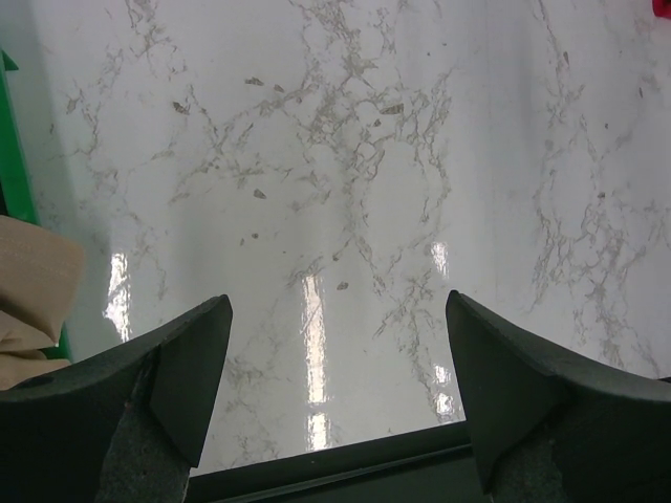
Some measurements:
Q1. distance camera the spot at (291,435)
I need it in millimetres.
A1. roughly 339 millimetres

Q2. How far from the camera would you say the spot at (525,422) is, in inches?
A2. roughly 3.4 inches

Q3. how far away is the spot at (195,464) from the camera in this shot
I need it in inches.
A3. roughly 4.5 inches

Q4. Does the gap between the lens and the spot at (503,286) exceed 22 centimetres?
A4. yes

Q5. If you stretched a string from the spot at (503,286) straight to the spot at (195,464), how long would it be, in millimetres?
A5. roughly 370 millimetres

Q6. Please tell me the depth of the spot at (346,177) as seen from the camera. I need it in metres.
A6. roughly 0.359 metres

